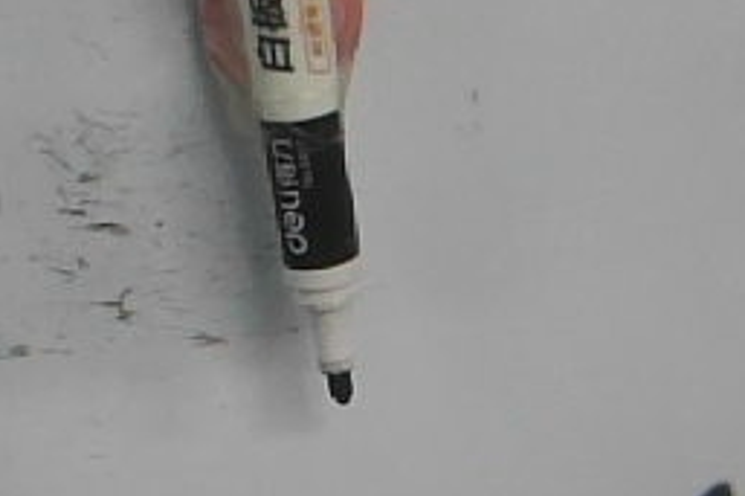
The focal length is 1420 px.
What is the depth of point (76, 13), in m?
0.261
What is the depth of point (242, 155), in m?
0.273
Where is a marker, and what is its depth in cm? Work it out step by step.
Location: (279, 1)
Opposite edges: (211, 60), (350, 54)
Span in pixels = √((350 − 211)² + (60 − 54)²) = 139 px
Real span ≈ 2.5 cm
Distance from the camera = focal length × real span / span in pixels = 1420 × 2.5 / 139 = 25.5 cm
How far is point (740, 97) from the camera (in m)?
0.272
